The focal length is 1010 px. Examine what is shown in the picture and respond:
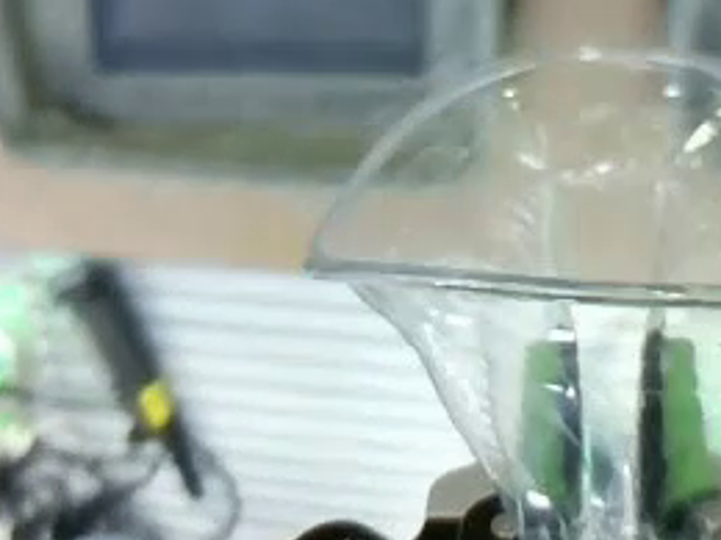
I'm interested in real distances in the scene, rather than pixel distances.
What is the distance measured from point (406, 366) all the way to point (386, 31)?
1.205ft

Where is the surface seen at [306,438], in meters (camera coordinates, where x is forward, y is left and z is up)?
(0.917, 0.052, -0.154)

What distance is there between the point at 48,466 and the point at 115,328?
230mm

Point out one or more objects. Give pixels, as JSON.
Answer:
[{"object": "clear plastic cup", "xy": [619, 250]}]

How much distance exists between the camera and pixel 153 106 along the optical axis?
0.598m

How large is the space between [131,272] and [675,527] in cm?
79.9

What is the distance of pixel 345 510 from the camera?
958mm

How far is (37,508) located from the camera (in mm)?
1039

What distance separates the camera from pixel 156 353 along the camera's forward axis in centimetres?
90.2

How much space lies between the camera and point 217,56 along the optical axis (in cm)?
57.2

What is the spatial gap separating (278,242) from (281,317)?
0.720 ft

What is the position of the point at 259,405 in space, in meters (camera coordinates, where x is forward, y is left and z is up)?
(0.907, 0.093, -0.122)

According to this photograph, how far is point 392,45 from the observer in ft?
1.783

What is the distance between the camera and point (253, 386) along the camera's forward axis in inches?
35.25

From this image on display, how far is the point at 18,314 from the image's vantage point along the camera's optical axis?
2.950 feet
